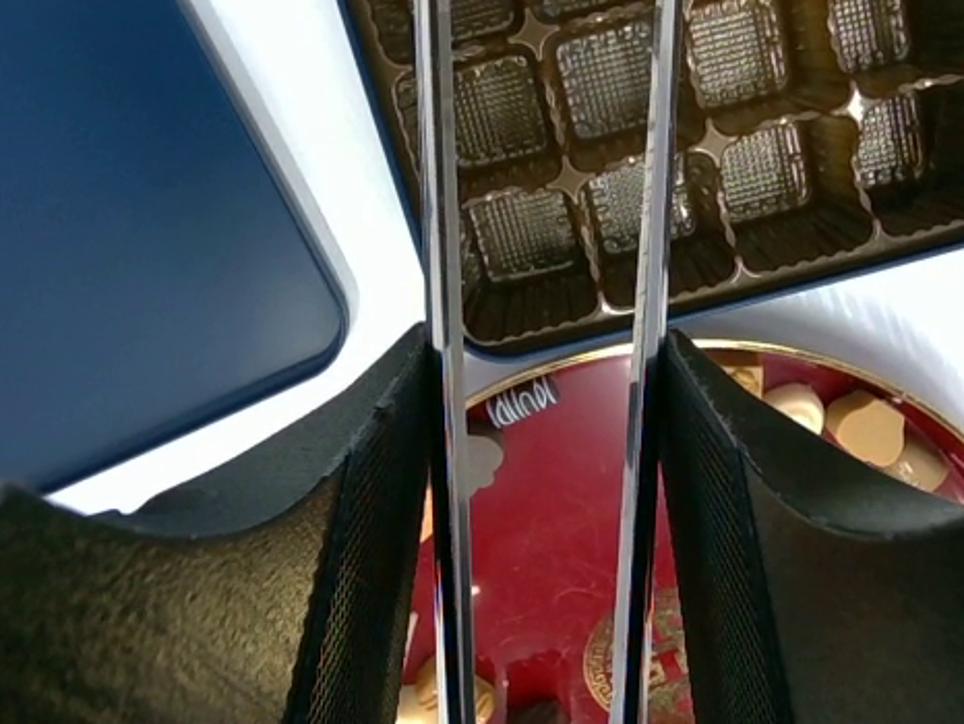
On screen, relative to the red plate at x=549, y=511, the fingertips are higher.
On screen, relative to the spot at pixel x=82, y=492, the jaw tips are higher.
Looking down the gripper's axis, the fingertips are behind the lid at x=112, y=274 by 10 centimetres.
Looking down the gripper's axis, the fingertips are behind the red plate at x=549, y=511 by 4 centimetres.
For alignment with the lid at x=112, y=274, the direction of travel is left.
